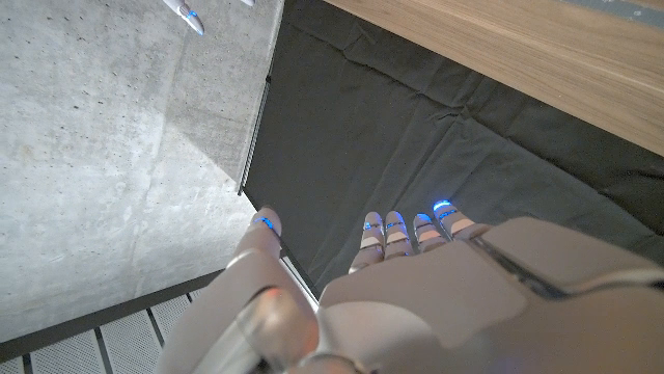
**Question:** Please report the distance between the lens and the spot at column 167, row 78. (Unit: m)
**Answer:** 0.776 meters

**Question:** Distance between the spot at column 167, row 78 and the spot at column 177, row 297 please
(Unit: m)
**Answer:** 1.145 meters

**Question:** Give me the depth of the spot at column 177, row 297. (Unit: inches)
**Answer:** 53.8 inches

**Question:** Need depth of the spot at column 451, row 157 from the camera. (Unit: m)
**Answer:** 0.596 meters

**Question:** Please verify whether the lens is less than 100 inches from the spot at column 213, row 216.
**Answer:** Yes

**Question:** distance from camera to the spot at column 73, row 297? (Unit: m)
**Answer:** 0.989 meters

